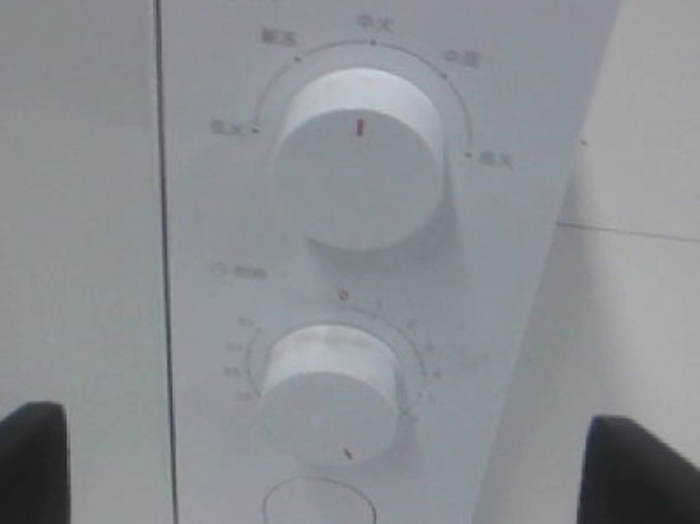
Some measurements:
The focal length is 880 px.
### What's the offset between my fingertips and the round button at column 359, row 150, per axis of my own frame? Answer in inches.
0.3 in to the right; 1.0 in up; 2.8 in forward.

